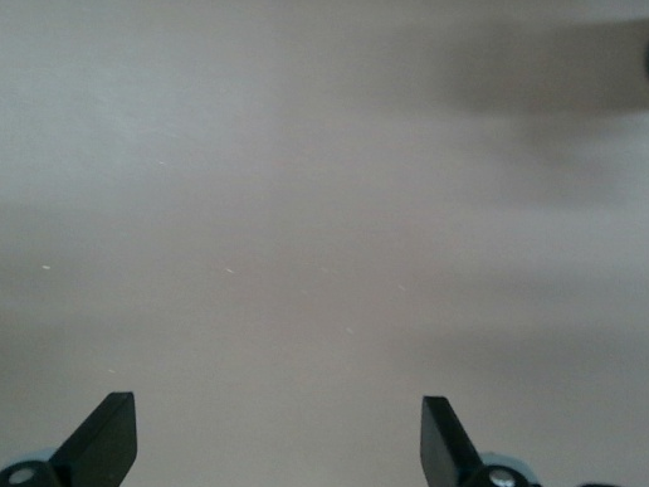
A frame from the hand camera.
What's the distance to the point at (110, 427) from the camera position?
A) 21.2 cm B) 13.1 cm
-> B
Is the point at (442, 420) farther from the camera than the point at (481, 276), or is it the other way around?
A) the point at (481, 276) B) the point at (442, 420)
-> A
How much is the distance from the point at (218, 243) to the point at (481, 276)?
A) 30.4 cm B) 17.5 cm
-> A
